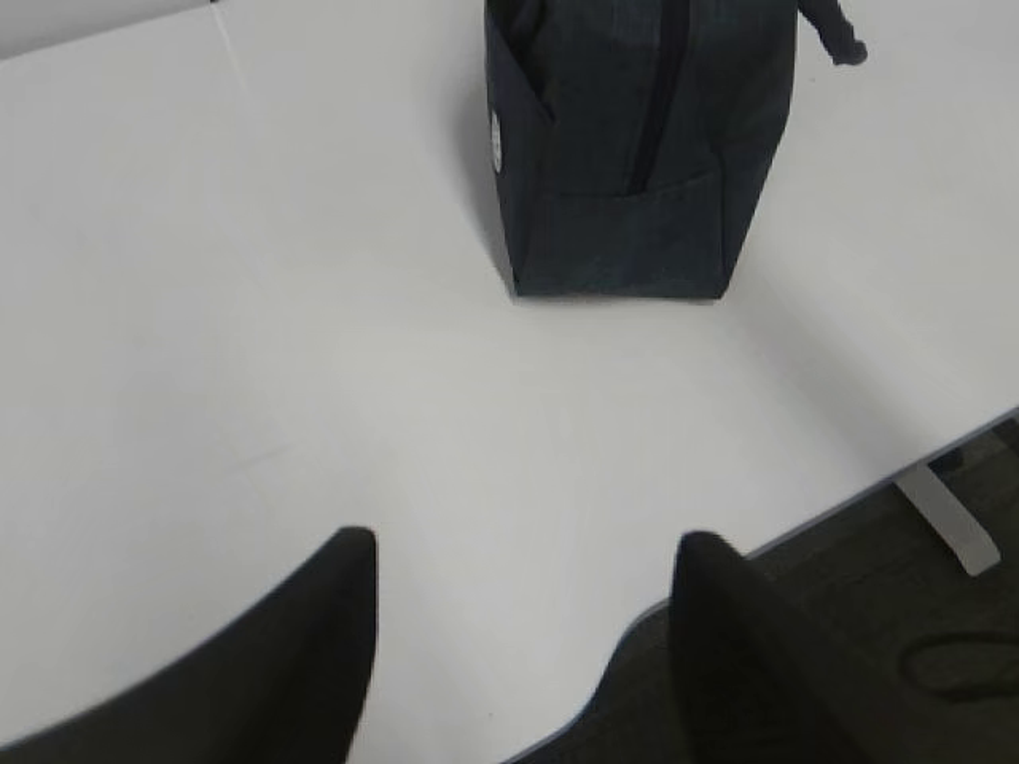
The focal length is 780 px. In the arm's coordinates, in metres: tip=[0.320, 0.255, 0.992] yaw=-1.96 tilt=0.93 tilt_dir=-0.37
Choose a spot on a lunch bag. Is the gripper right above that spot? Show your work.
Lunch bag: at (637, 177)
Going straight down, the gripper lands at: (524, 749)
Gap right in the picture ≈ 0.056 m
Gap up in the picture ≈ 0.247 m
Picture right, in the arm's axes = (cos(yaw), sin(yaw)) = (cos(-1.96), sin(-1.96)) = (-0.379, -0.925)
Picture up, in the arm's axes = (-sin(yaw), cos(yaw)) = (0.925, -0.379)
Move = gap right · picture right + gap up · picture up = 0.056 · (-0.379, -0.925) + 0.247 · (0.925, -0.379) = (0.207, -0.145) m
New position = tip + move = (0.320, 0.255) + (0.207, -0.145) = (0.527, 0.110) m
Distance to move = √(0.207² + (-0.145)²) = 0.253 m
Lined up (within 0.02 m)? 0.253 ≥ 0.02, so no
